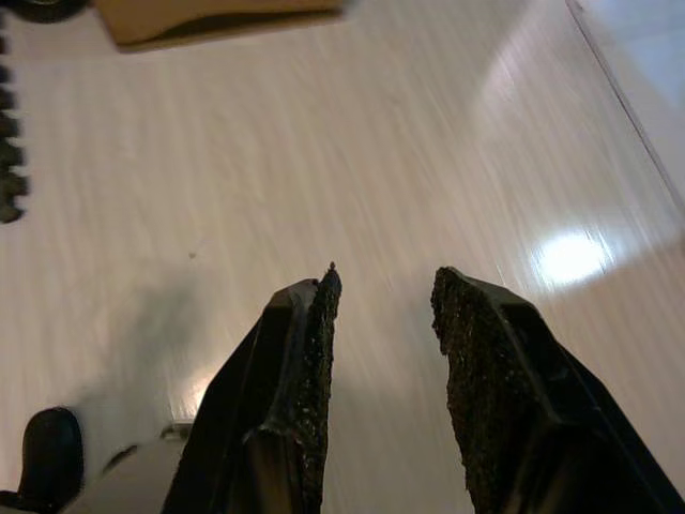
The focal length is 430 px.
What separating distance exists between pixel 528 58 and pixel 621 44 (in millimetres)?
190

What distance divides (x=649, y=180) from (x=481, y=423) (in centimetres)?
89.8

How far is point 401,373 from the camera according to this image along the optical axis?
24.97 inches

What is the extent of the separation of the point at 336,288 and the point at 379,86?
778 mm

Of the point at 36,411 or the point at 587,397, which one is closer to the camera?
the point at 587,397

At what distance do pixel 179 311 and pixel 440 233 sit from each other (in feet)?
1.387

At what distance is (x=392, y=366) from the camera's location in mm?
636

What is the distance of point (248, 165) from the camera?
723 millimetres

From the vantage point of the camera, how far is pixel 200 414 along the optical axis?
0.210ft

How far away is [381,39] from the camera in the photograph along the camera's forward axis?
33.31 inches

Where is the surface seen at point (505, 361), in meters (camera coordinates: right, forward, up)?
(0.026, 0.069, -0.017)

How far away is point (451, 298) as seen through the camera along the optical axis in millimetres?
98

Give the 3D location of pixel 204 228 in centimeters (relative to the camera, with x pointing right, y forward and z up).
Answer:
(-21.7, 68.2, 3.7)

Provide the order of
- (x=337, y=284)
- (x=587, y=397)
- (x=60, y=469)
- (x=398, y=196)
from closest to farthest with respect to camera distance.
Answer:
1. (x=587, y=397)
2. (x=337, y=284)
3. (x=60, y=469)
4. (x=398, y=196)

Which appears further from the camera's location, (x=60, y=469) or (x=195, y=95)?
(x=195, y=95)

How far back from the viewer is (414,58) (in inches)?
32.84

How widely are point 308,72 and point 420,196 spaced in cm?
31.9

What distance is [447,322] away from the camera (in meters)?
0.100

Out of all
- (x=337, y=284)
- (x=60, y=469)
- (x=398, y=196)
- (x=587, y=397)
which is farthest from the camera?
(x=398, y=196)

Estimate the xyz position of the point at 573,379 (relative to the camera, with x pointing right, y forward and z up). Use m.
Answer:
(0.034, 0.064, -0.019)

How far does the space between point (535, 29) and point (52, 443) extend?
1.081 meters

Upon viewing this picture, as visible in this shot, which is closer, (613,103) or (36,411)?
(36,411)

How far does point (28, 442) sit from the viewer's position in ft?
1.844
